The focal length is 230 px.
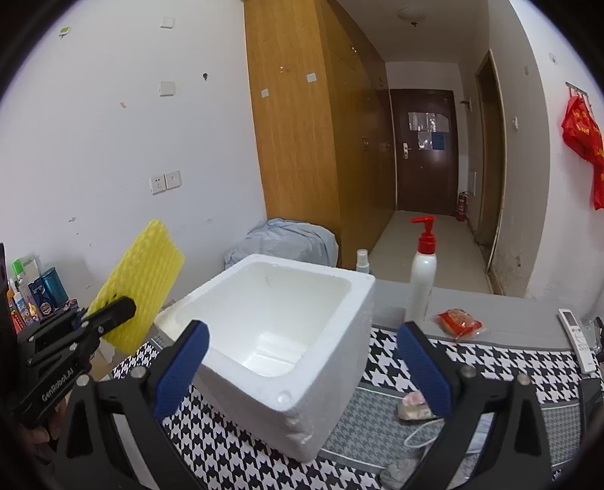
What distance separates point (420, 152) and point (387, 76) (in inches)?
53.09

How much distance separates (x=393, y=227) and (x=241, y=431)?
297.2cm

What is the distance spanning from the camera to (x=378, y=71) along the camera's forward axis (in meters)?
2.152

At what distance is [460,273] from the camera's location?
1723 millimetres

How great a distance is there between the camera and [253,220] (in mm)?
1598

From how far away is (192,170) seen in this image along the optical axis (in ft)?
3.618

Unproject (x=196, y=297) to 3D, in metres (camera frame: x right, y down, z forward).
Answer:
(-0.116, 0.045, 0.233)

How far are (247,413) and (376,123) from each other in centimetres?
262.6

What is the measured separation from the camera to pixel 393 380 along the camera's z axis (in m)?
0.272

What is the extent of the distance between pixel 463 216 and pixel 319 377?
11.975 ft

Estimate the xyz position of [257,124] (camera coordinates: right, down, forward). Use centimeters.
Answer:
(-31.5, -92.1, 140.6)

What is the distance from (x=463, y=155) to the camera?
2604 mm

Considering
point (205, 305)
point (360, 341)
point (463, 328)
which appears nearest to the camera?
point (360, 341)

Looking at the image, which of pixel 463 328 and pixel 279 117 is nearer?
pixel 463 328

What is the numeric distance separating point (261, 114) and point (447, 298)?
1.540 meters

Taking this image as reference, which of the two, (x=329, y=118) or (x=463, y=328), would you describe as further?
(x=329, y=118)

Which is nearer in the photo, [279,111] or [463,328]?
[463,328]

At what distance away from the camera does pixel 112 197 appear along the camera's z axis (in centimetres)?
74.5

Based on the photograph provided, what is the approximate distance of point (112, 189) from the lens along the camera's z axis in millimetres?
736

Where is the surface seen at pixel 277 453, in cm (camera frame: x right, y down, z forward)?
(-2.9, 23.0, 19.6)

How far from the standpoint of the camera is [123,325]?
0.458ft

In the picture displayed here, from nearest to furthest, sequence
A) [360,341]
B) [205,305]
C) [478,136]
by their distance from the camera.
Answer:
[360,341] → [205,305] → [478,136]

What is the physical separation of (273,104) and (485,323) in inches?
62.19
